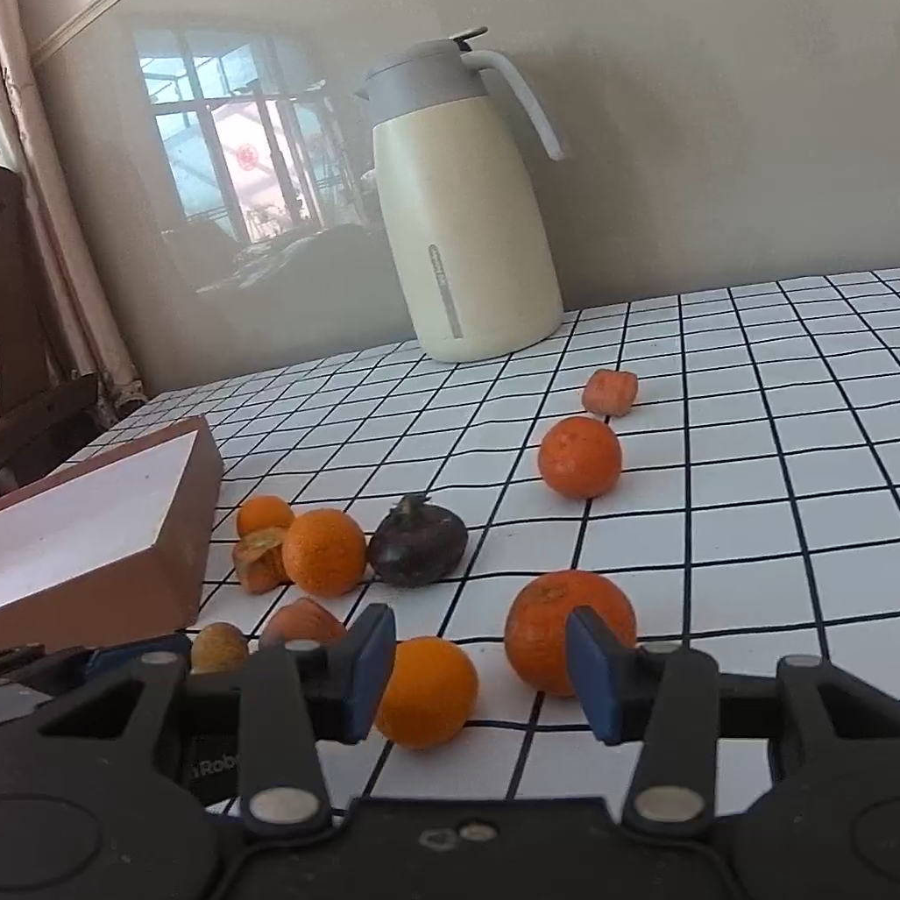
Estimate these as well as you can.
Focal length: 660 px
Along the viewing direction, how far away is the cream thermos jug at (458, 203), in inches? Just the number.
19.0
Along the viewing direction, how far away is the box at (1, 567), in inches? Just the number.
16.4
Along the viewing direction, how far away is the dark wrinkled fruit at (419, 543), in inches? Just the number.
10.8
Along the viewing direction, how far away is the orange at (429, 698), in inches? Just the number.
7.3
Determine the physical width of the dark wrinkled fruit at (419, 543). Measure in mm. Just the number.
38
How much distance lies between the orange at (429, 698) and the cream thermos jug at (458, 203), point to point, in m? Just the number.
0.402
